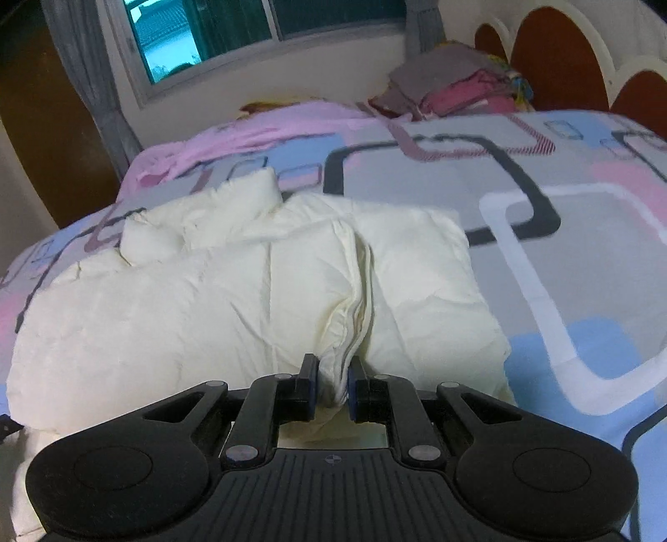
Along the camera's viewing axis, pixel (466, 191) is 12 inches out.
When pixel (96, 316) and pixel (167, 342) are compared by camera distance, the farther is pixel (96, 316).
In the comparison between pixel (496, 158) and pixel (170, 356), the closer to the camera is pixel (170, 356).
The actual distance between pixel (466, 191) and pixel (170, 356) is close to 13 inches.
